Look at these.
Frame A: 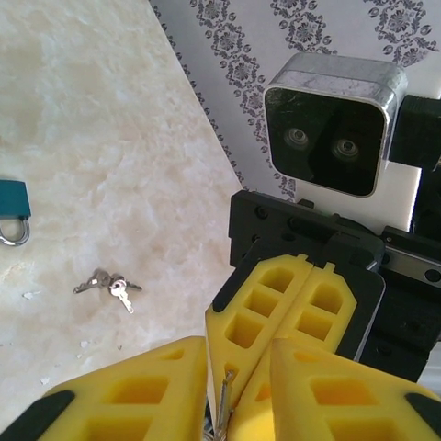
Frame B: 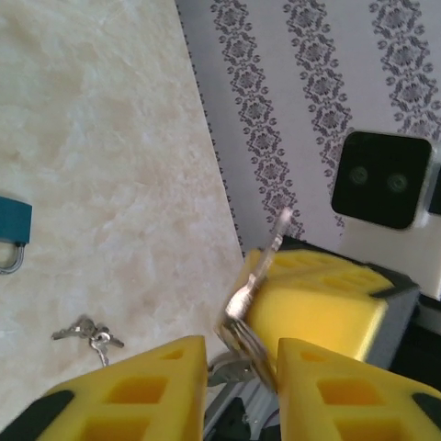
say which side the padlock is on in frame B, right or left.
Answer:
Left.
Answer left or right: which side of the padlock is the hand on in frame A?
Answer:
Right.
